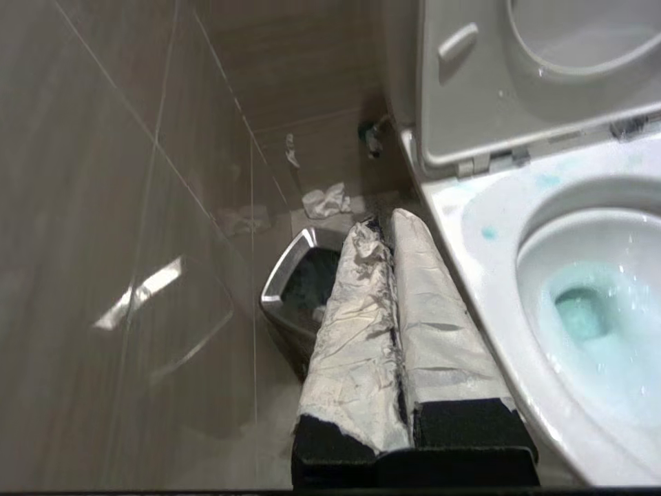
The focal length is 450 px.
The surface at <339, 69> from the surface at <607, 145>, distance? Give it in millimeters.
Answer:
I'd say 486mm.
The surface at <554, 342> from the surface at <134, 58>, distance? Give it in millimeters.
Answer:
I'd say 639mm.
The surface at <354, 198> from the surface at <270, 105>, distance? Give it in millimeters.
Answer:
I'd say 362mm.
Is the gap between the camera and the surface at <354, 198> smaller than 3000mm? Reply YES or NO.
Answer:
YES
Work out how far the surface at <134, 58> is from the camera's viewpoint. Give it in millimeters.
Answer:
Its depth is about 493mm.
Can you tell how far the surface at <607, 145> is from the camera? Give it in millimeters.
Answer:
Its depth is about 578mm.
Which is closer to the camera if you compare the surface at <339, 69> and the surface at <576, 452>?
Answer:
The surface at <576, 452> is closer to the camera.
